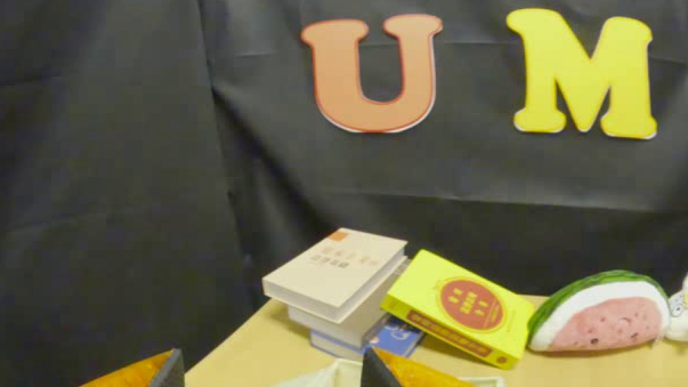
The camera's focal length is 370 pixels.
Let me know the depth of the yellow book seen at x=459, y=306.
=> approximately 56.7 cm
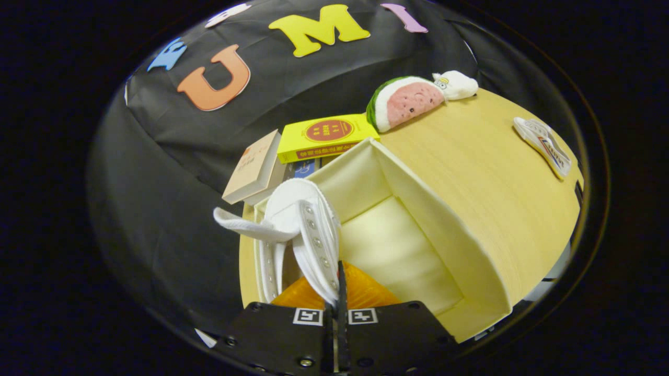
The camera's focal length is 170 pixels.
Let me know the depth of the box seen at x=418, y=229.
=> approximately 26.0 cm
